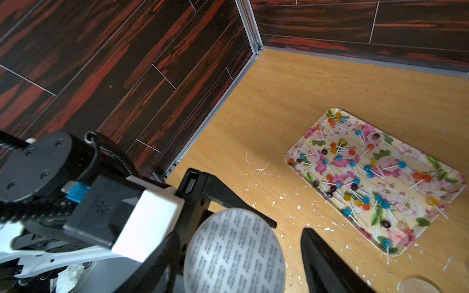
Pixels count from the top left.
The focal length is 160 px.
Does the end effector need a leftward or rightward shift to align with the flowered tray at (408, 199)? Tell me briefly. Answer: From what I can see, right.
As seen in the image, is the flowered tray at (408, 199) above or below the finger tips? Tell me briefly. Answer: In the image, the flowered tray at (408, 199) is above the finger tips.
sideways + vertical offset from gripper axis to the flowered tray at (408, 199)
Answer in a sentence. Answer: It's 35.5 centimeters right and 16.1 centimeters down.
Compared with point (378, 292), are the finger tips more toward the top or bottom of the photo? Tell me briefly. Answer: The finger tips are closer to the top edge than point (378, 292).
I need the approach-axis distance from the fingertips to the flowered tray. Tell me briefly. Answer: About 19.9 centimeters along the axis.
